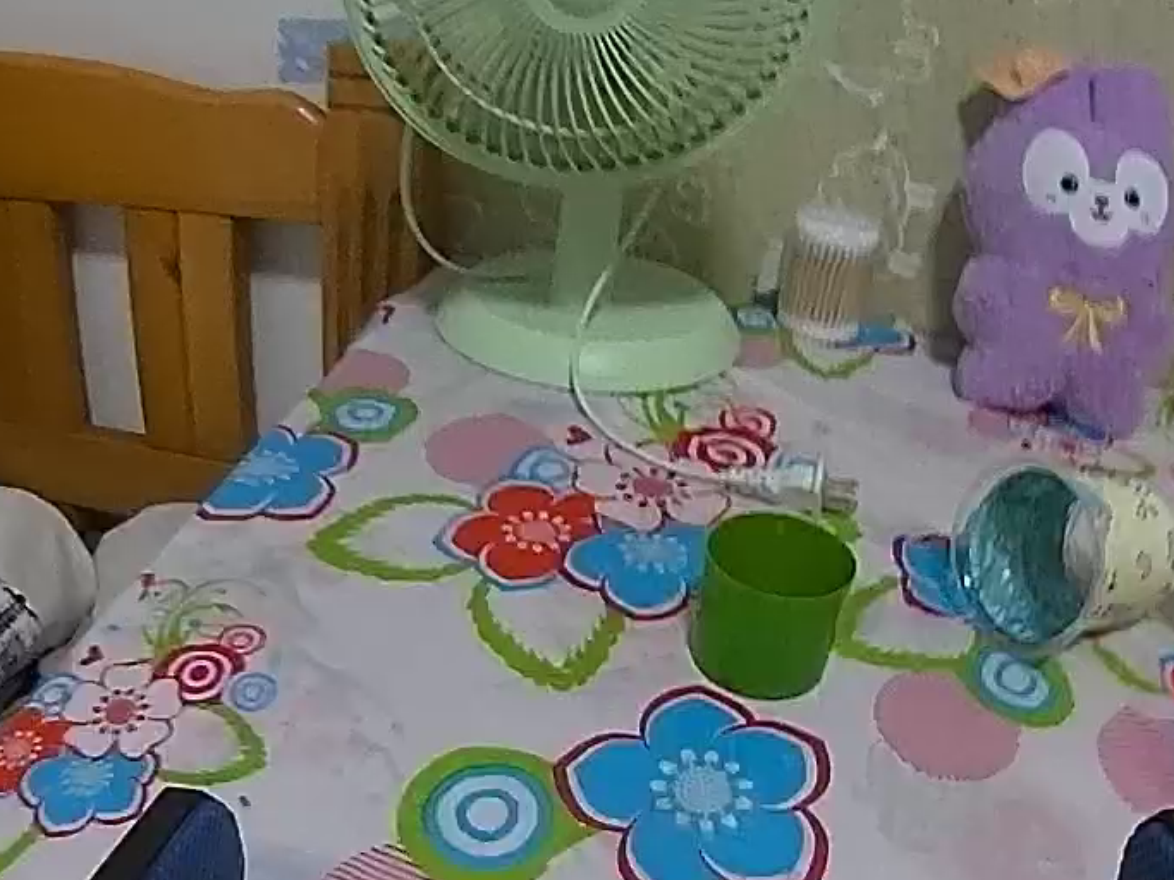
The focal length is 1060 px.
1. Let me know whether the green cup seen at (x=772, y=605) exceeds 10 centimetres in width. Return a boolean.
False
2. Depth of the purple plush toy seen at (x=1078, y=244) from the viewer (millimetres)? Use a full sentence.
The estimated depth of the purple plush toy seen at (x=1078, y=244) from the camera is 551 millimetres.
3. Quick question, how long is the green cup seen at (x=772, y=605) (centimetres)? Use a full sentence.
The object referred to as the green cup seen at (x=772, y=605) is roughly 6.9 centimetres long.
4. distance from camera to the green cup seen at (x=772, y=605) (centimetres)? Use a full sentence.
From the viewpoint of this photo, the green cup seen at (x=772, y=605) is 33.8 centimetres away.
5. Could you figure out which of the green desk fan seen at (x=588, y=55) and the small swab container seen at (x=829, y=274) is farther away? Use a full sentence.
When the green desk fan seen at (x=588, y=55) and the small swab container seen at (x=829, y=274) are compared by camera distance, the farther is the small swab container.
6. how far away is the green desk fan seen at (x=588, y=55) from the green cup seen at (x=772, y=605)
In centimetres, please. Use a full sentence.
The distance from the green cup seen at (x=772, y=605) to the green desk fan seen at (x=588, y=55) is 24.8 centimetres.
